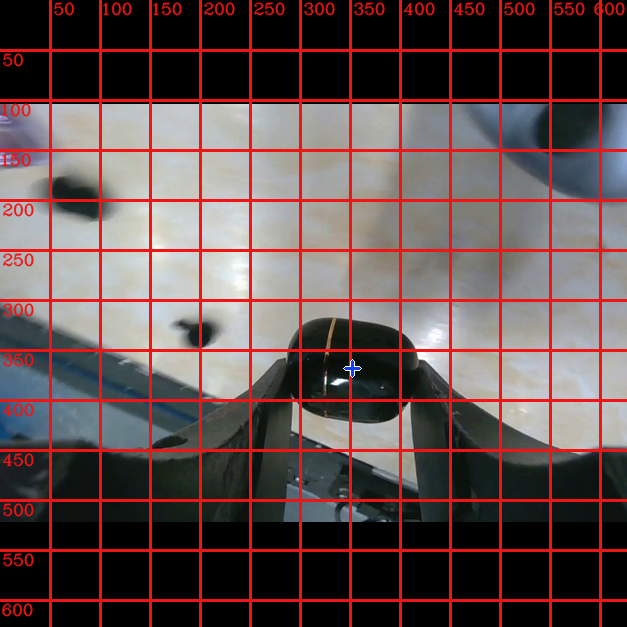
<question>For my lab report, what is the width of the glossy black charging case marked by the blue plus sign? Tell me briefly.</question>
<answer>1.7 in, roughly.</answer>
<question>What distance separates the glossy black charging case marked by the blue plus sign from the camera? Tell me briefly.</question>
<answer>Somewhere near 4.5 in.</answer>
